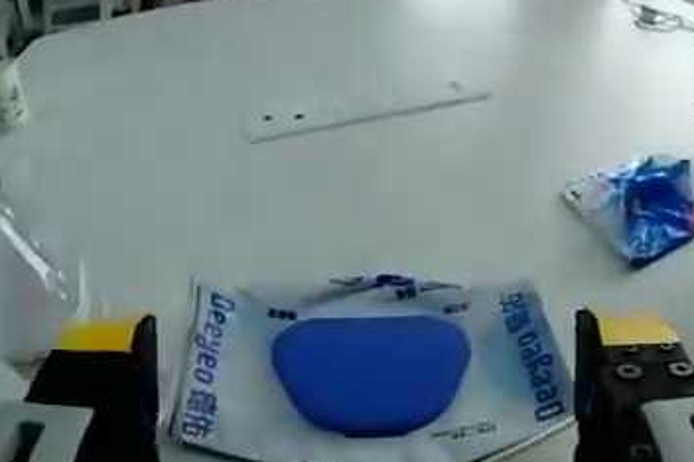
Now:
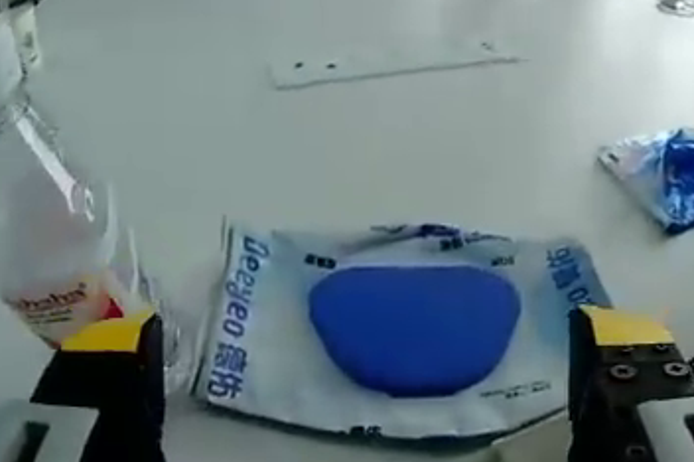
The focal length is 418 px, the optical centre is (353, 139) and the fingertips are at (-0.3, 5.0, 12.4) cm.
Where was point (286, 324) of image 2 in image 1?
[251, 373]
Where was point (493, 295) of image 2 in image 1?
[445, 341]
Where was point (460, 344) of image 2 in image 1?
[411, 388]
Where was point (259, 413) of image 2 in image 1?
[227, 451]
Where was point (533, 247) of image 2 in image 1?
[486, 293]
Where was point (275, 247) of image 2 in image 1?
[239, 302]
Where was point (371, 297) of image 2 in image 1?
[330, 346]
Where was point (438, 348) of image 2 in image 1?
[391, 392]
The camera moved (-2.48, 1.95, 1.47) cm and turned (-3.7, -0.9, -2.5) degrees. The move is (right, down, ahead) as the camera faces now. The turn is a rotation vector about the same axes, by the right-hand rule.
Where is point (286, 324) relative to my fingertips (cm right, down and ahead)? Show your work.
In image 1: (251, 373)
Lens distortion: too large to triangulate
Depth by eye ~ 19.4 cm
Right of the camera ~ -3.3 cm
Down from the camera ~ 9.3 cm
Offset = (right, down, depth) - fingertips = (-3.3, 9.3, 19.4) - (-0.3, 5.0, 12.4) = (-3.0, 4.3, 7.0) cm
Between the fingers? no
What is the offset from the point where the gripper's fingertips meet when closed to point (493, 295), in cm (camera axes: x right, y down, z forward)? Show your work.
In image 1: (445, 341)
Lens distortion: too large to triangulate
Depth by eye ~ 20.6 cm
Right of the camera ~ 7.6 cm
Down from the camera ~ 8.4 cm
Offset = (right, down, depth) - fingertips = (7.6, 8.4, 20.6) - (-0.3, 5.0, 12.4) = (7.9, 3.4, 8.2) cm
Between the fingers? no
